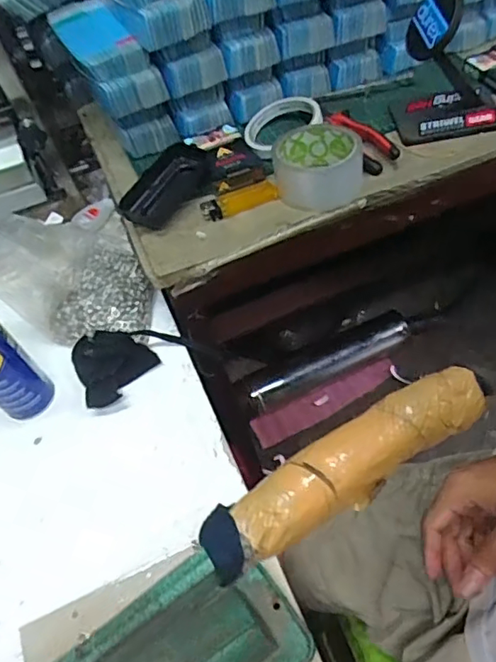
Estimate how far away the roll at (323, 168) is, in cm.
56.0
